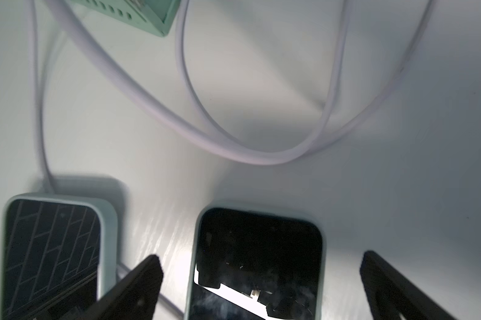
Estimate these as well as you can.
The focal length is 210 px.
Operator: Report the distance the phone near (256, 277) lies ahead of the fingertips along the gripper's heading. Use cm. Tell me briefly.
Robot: About 1.3 cm.
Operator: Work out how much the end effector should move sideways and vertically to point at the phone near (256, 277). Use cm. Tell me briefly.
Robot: The move is 0.0 cm to the left and 3.2 cm down.
